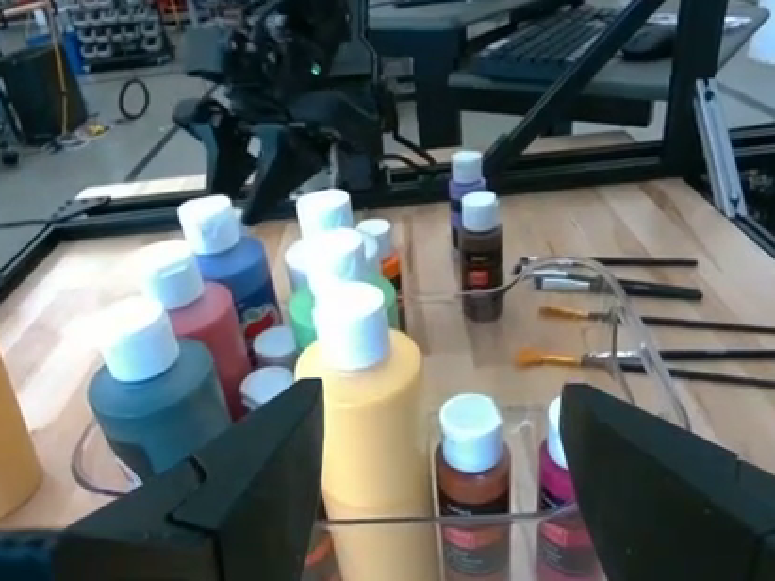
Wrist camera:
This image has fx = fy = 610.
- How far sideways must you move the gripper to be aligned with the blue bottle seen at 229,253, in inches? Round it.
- left 4 inches
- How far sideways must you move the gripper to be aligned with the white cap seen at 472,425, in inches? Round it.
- right 1 inch
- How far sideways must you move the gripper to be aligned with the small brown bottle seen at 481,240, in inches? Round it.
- right 2 inches
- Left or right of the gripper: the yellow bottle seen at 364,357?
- left
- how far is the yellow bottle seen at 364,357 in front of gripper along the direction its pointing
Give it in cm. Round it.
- about 10 centimetres
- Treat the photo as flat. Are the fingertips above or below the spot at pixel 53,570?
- above
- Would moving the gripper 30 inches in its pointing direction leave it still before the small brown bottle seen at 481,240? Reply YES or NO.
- NO
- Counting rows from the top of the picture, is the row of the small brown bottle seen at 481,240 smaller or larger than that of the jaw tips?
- smaller
